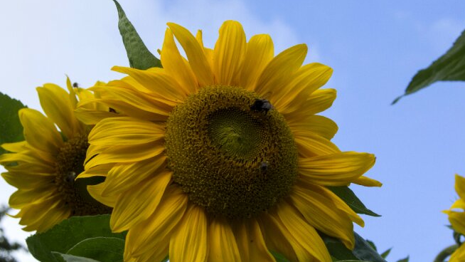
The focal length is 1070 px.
Query: Range to the yellow petal at 188,249? Tell me briefly.
Result: Depth: 73.6 centimeters.
Query: Calculate the distance from the large sunflower at 222,159 to the sunflower center disc at 231,152. Tell me briefly.
Result: Estimated: 1.1 centimeters.
Query: Please report the distance between the lens and the large sunflower at 222,159. Tell me briefly.
Result: Roughly 78.5 centimeters from the viewpoint.
Query: Taking depth into account, what's the distance between the yellow petal at 188,249 and point 125,166? Tell me briefly.
Result: That's roughly 7.3 centimeters.
Query: Give me the depth of the sunflower center disc at 231,152. Tell me briefly.
Result: Estimated at 79.3 centimeters.
